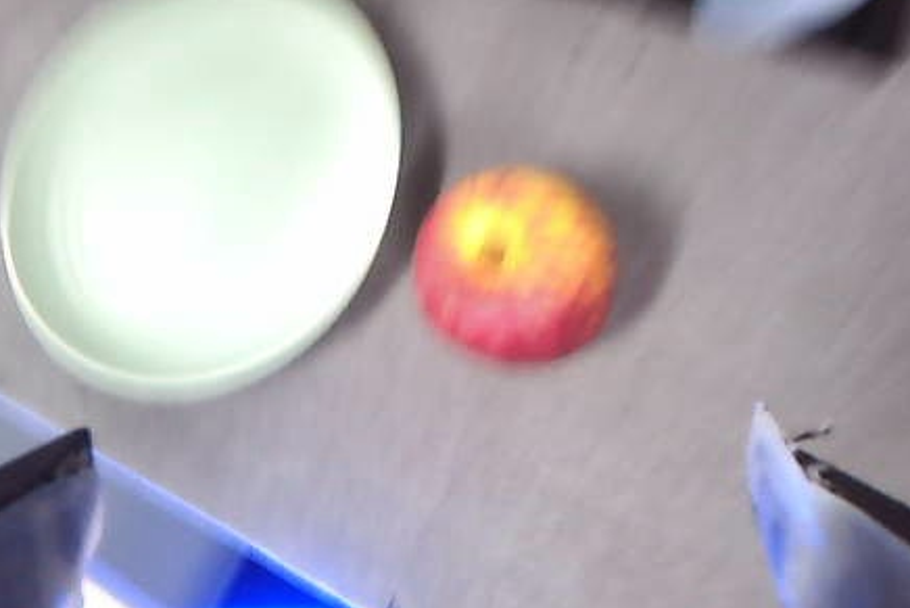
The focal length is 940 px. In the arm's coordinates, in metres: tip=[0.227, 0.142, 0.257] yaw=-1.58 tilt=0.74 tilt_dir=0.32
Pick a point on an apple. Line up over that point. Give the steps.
Apple: pixel (516, 247)
Spot straight below the gripper: (610, 539)
Error right in the picture ~ -0.022 m
Error up in the picture ~ 0.097 m
Picture right, in the arm's axes = (cos(yaw), sin(yaw)) = (cos(-1.58), sin(-1.58)) = (-0.009, -1.000)
Picture up, in the arm's axes = (-sin(yaw), cos(yaw)) = (1.000, -0.009)
Move = error right * picture right + error up * picture up = -0.022 * (-0.009, -1.000) + 0.097 * (1.000, -0.009) = (0.097, 0.021) m
Target = tip + move = (0.227, 0.142) + (0.097, 0.021) = (0.324, 0.163) m
Length of the move = sqrt(0.097**2 + 0.021**2) = 0.099 m
Lined up to begin with (within 0.02 m)? 0.099 >= 0.02, so no
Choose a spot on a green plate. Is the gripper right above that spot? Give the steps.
Green plate: pixel (201, 157)
Spot straight below the gripper: (610, 539)
Error right in the picture ~ -0.187 m
Error up in the picture ~ 0.178 m
Picture right, in the arm's axes = (cos(yaw), sin(yaw)) = (cos(-1.58), sin(-1.58)) = (-0.009, -1.000)
Picture up, in the arm's axes = (-sin(yaw), cos(yaw)) = (1.000, -0.009)
Move = error right * picture right + error up * picture up = -0.187 * (-0.009, -1.000) + 0.178 * (1.000, -0.009) = (0.180, 0.185) m
Target = tip + move = (0.227, 0.142) + (0.180, 0.185) = (0.407, 0.327) m
Length of the move = sqrt(0.180**2 + 0.185**2) = 0.258 m
Lined up (within 0.02 m)? 0.258 >= 0.02, so no
